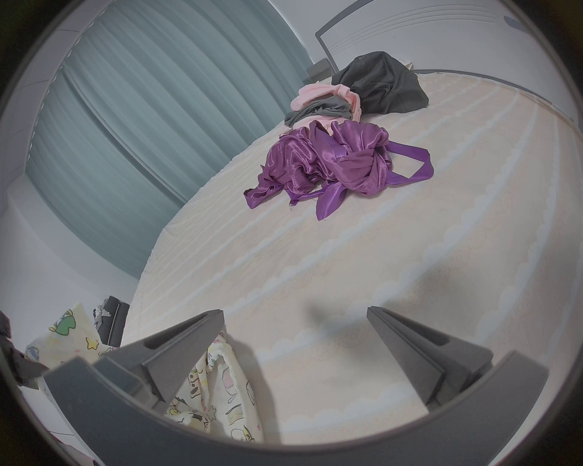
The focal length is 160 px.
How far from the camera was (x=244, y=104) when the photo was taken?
3.353ft

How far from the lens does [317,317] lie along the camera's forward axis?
140 mm

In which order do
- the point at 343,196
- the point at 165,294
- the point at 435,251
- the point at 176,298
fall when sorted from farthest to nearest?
1. the point at 165,294
2. the point at 176,298
3. the point at 343,196
4. the point at 435,251

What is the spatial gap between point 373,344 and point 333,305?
0.167ft

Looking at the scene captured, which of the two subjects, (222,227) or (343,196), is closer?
(343,196)

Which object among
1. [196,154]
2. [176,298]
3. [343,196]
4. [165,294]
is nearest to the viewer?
[343,196]

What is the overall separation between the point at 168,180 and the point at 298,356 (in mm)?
1671

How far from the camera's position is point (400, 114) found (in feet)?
0.873

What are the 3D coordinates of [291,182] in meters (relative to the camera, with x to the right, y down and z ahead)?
(0.000, -0.092, 0.273)

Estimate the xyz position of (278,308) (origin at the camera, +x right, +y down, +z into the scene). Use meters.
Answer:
(-0.014, 0.084, 0.168)

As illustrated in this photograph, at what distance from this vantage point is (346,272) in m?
0.150

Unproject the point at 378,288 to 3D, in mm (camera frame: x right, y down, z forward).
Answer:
(78, 49, 125)

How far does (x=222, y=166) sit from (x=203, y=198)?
2.185ft

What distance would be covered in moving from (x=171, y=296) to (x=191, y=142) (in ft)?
4.255

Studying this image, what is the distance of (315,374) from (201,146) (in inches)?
60.70

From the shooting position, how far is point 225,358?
0.127 m

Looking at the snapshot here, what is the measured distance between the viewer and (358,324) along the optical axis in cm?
11.7

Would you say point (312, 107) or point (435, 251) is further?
point (312, 107)

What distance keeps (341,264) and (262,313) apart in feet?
0.354

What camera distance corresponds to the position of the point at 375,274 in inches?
5.26

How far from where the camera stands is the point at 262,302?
0.603 feet

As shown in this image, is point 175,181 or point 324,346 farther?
point 175,181

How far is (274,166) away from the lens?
27.2 centimetres
